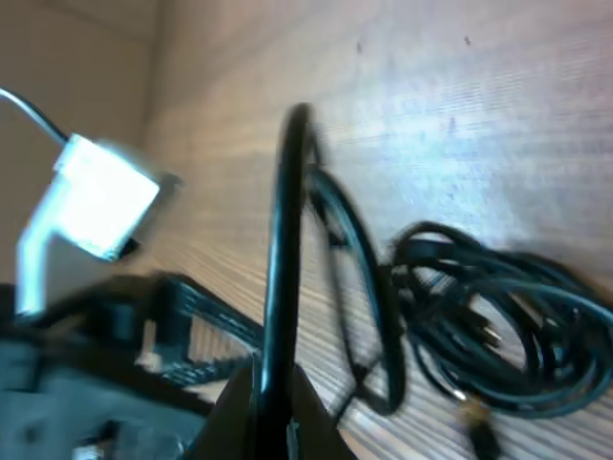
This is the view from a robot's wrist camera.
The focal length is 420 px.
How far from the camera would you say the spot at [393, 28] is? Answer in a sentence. Looking through the camera, the spot at [393, 28] is about 34.7 centimeters away.
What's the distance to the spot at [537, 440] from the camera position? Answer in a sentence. The spot at [537, 440] appears at a camera distance of 24.1 centimeters.
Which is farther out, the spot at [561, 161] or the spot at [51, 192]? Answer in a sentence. Of the pair the spot at [561, 161] and the spot at [51, 192], the one farther out is the spot at [51, 192].
